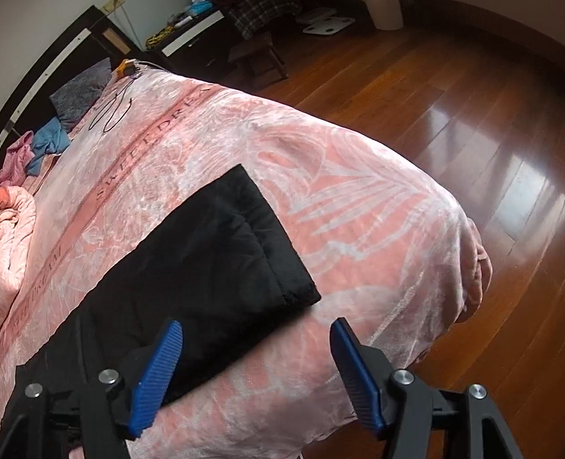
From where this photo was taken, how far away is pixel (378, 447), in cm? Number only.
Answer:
45.3
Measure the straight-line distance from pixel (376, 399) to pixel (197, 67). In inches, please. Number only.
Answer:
72.0
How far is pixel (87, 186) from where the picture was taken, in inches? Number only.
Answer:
23.9
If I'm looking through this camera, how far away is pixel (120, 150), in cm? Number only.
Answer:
60.6
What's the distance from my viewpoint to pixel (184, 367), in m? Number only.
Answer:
0.214
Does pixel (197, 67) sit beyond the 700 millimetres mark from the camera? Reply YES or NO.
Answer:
YES
